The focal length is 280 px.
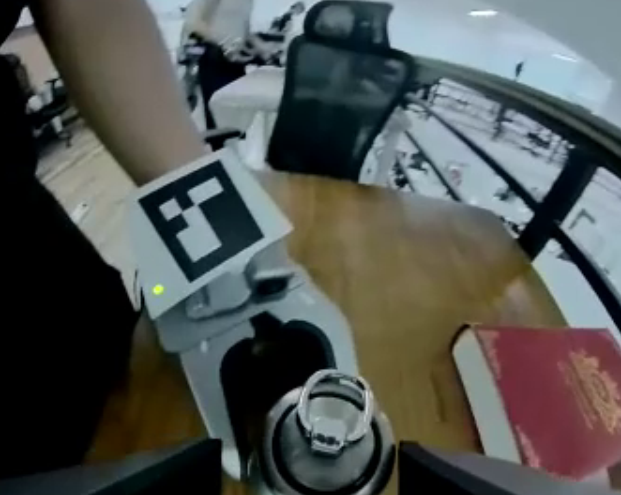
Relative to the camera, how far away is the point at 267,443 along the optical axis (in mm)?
88

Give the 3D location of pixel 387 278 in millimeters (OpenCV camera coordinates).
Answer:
(102, 39, 364)

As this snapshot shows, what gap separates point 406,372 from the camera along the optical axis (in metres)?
0.258

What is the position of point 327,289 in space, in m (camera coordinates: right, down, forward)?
(0.020, 0.050, 0.332)

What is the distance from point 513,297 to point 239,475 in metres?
0.441

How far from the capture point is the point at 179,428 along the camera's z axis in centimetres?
18.9

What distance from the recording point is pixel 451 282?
37.9 centimetres

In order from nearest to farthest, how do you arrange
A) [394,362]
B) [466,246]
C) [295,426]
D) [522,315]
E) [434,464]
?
[434,464]
[295,426]
[394,362]
[522,315]
[466,246]

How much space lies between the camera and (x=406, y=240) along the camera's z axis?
1.445 feet

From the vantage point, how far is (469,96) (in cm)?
394.0

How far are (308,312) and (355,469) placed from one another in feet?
0.353

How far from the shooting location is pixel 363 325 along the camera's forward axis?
0.977 feet

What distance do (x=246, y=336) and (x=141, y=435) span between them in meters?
0.143

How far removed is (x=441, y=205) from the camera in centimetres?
57.1

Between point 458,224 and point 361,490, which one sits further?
point 458,224

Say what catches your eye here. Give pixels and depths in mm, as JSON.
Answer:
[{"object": "lid", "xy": [321, 437], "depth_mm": 84}]

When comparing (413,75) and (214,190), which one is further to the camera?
(413,75)

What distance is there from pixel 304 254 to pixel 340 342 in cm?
20.7
